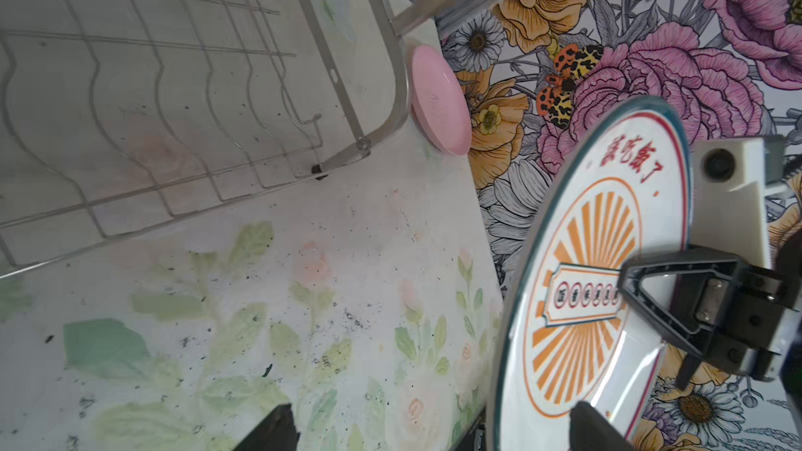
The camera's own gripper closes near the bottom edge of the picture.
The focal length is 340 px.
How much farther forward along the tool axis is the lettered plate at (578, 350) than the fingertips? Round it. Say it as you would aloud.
three inches
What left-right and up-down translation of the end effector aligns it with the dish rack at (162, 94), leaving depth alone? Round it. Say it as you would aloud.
left: eight inches, up: two inches
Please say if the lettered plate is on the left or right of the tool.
right
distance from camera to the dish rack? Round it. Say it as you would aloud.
ten inches
